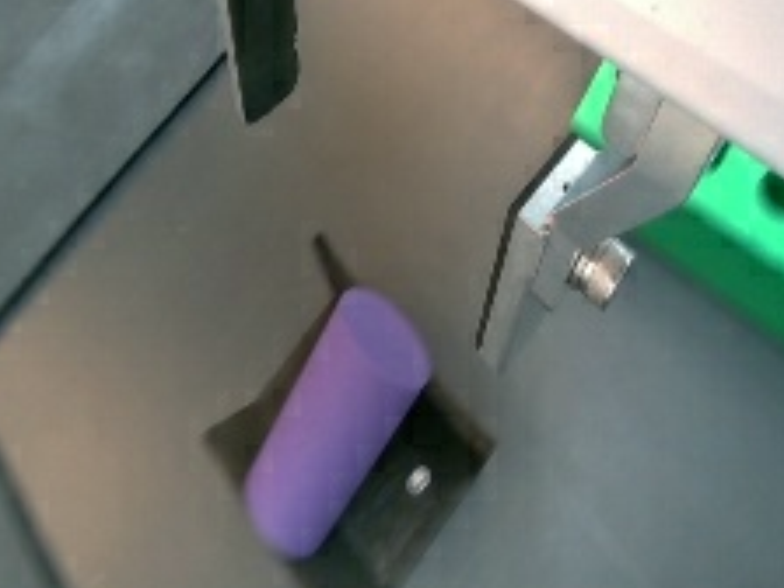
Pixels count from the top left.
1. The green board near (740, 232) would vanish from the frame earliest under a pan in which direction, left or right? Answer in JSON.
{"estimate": "left"}
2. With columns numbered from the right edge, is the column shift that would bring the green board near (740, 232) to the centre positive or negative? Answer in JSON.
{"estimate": "positive"}
